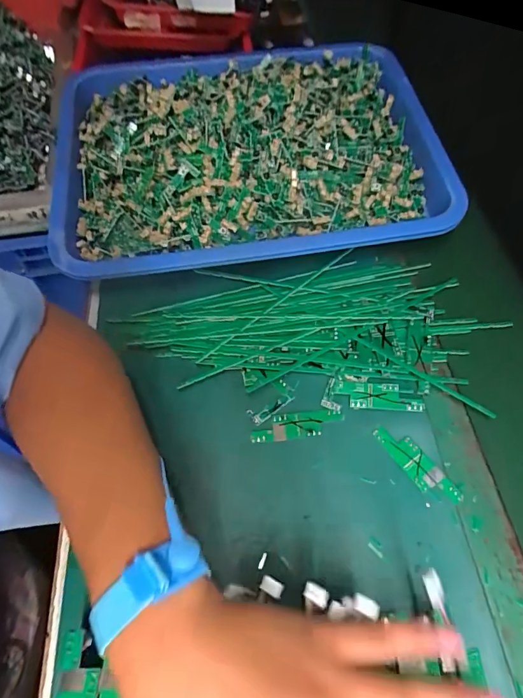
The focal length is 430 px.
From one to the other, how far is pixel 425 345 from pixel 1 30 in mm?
657

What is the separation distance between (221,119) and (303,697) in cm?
48.9

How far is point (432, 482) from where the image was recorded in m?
0.348

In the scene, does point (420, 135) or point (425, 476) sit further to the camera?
point (420, 135)

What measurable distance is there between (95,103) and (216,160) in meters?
0.222

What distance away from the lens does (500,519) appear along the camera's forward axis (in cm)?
33.6

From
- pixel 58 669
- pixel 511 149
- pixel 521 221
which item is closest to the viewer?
pixel 58 669

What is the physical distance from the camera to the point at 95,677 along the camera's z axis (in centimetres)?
25.9

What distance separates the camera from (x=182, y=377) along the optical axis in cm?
39.2

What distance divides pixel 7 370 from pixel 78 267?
0.505 feet

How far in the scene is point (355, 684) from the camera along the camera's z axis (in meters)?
0.214

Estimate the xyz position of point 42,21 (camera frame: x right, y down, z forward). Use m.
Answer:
(-0.347, -0.519, 0.683)

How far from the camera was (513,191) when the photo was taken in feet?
2.128

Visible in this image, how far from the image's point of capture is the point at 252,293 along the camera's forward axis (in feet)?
1.478

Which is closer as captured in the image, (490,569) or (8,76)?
(490,569)

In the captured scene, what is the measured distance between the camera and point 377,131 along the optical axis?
1.729ft

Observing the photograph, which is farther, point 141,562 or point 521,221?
point 521,221

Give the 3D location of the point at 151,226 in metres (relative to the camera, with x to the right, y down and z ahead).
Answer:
(-0.114, -0.126, 0.442)

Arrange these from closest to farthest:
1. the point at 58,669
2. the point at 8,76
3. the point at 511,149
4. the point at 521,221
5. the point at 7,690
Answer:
the point at 58,669, the point at 7,690, the point at 8,76, the point at 511,149, the point at 521,221

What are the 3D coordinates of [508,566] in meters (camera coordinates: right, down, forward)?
(0.184, 0.162, 0.320)

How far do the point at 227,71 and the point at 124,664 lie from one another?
0.600 meters

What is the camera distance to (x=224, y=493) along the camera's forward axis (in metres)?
0.347

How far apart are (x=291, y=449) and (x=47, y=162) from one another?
17.77 inches
